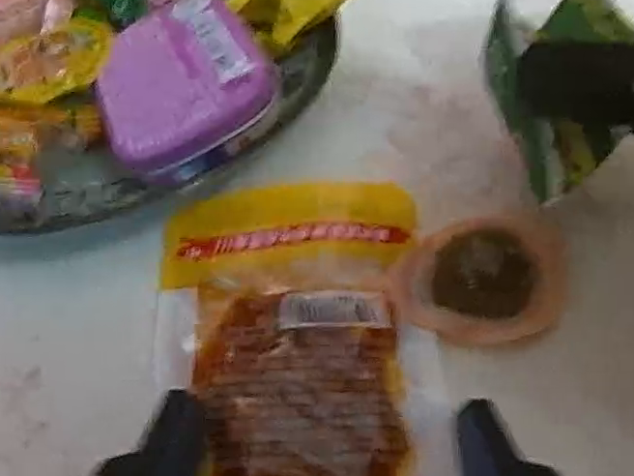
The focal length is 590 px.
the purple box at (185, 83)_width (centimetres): 5
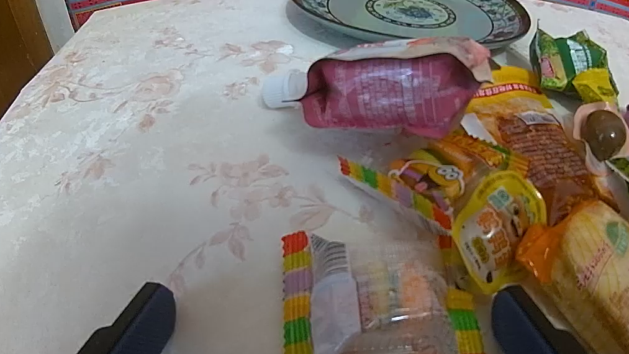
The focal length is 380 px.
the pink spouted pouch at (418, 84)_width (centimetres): 3
